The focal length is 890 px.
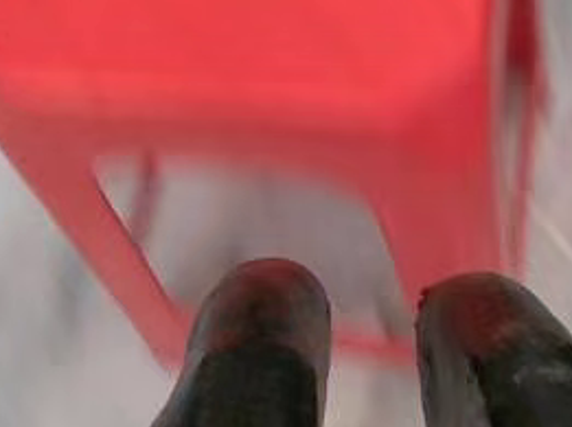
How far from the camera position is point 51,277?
35.14 inches

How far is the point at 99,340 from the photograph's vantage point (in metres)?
0.854

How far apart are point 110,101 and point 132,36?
0.036 meters

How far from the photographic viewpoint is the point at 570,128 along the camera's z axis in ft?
2.799

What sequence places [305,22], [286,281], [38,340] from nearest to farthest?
[286,281]
[305,22]
[38,340]

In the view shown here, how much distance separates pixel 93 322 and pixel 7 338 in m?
0.089

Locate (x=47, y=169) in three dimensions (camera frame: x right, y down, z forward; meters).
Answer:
(-0.129, -0.023, 0.481)

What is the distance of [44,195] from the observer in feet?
1.699

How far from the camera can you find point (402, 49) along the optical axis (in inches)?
15.45

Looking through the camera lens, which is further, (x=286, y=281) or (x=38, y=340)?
(x=38, y=340)

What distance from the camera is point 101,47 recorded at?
0.432 m

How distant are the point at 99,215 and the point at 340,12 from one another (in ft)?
0.684

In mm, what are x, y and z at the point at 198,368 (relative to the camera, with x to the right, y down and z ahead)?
(-7, 13, 73)

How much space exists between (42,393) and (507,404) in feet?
2.729

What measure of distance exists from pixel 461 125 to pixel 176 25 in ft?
0.475

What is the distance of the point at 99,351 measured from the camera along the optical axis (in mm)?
850

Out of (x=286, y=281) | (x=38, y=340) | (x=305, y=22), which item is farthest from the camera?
(x=38, y=340)

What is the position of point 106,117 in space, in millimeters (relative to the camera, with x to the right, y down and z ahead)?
(-84, -45, 420)

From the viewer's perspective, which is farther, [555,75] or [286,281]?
[555,75]

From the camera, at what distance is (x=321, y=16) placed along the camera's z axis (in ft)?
1.342

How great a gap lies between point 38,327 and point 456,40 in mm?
611

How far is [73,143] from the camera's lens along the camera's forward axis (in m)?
0.446
